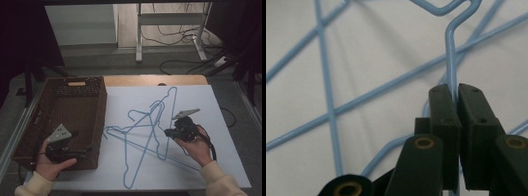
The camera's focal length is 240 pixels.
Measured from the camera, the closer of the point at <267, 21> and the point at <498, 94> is the point at <498, 94>.
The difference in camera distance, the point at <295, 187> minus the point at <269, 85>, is -1.5 inches.
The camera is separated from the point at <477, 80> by 6.8 inches.
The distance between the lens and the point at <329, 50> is 8.6 inches.
